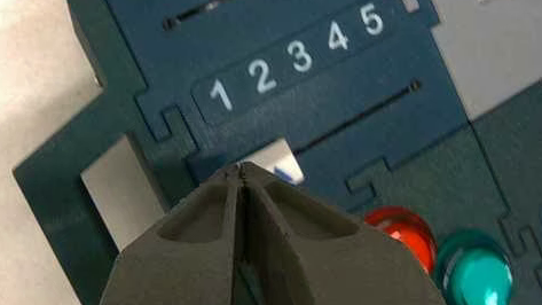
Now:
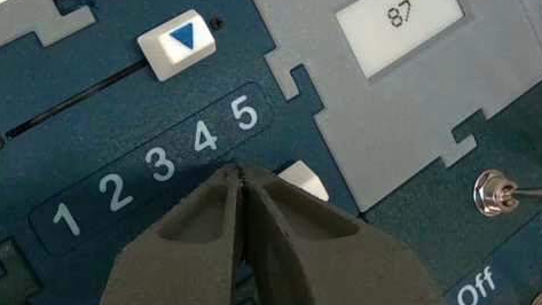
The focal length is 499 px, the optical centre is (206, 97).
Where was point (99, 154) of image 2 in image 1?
[250, 42]
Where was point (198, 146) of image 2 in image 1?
[332, 44]
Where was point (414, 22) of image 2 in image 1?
out of view
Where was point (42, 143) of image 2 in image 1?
[205, 28]
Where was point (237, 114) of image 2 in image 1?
[366, 20]
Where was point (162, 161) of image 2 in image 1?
[301, 53]
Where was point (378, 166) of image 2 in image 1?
[487, 80]
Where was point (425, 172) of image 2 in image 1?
[529, 91]
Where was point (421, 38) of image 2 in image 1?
out of view
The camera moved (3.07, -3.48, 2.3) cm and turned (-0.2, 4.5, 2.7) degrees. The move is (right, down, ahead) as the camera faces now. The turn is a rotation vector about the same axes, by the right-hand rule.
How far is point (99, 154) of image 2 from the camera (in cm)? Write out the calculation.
In image 1: (250, 42)
Lens distortion: small
Without the rotation = (250, 42) rotated by (0.2, -4.5, -2.7) degrees = (208, 39)
Disparity in y = 39 - 154 = -115 px
Pixels from centre = 39 - 97 = -58 px
Depth = (focal length * move down - pixels from centre * move ahead) / disparity = (499 * (-3.48) - (-58) * 2.3) / (-115) = (-1736.52 - (-133.4)) / (-115) = -1603.12 / (-115) = 13.9 cm
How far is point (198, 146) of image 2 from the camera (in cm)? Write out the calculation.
In image 1: (332, 44)
Lens distortion: small
Without the rotation = (332, 44) rotated by (0.2, -4.5, -2.7) degrees = (288, 38)
Disparity in y = 38 - 146 = -108 px
Pixels from centre = 38 - 97 = -59 px
Depth = (focal length * move down - pixels from centre * move ahead) / disparity = (499 * (-3.48) - (-59) * 2.3) / (-108) = (-1736.52 - (-135.7)) / (-108) = -1600.82 / (-108) = 14.8 cm
